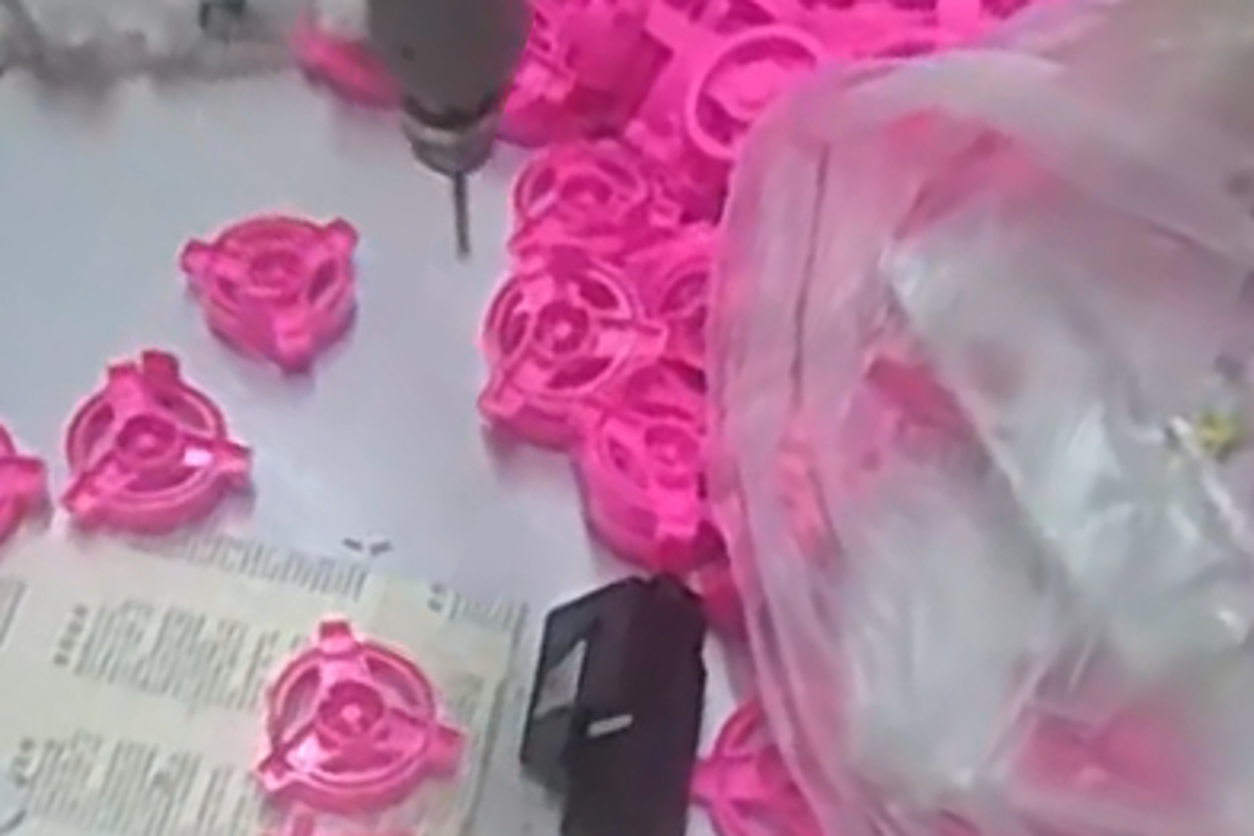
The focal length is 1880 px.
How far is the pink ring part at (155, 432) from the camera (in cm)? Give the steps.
Endpoints: (62, 453), (250, 453)
True size: about 5.6 cm
Size in the image = 250 - 62 = 188 px
Depth = focal length * true size / size in the image = 1880 * 5.6 / 188 = 56.0 cm
